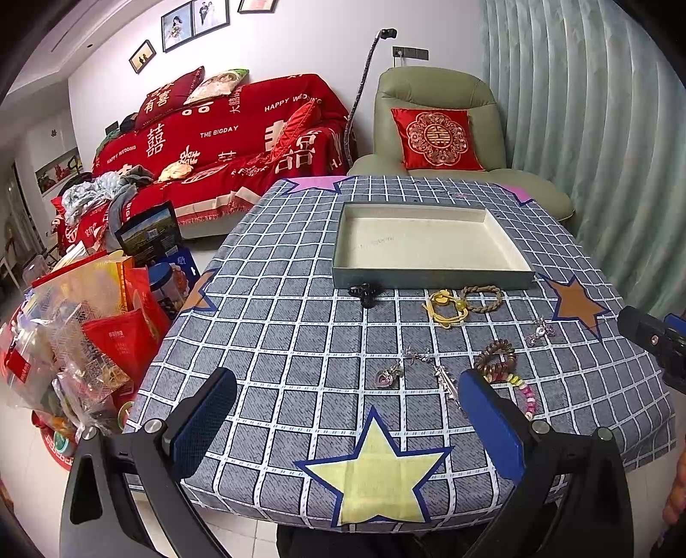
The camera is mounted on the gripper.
1. What's the camera depth reading for the heart pendant @ (384, 378) (cm)? A rough figure will do. Digits only.
25
2. Tell me the distance between the camera and the surface at (228, 432). Report lengths in cm. A rough figure will do. Digits only.
21
3. nearer the camera? the surface at (501, 217) or the silver pin @ (446, 380)
silver pin @ (446, 380)
4. In the actual world, the heart pendant @ (384, 378) is how far from the silver pin @ (446, 380) (cm)? A rough figure will do. Digits only.
6
5. I'm checking: the surface at (414, 74) further than 80 centimetres from the camera?
yep
6. Check whether the surface at (258, 285) lies at a greater depth than the surface at (299, 236).
nope
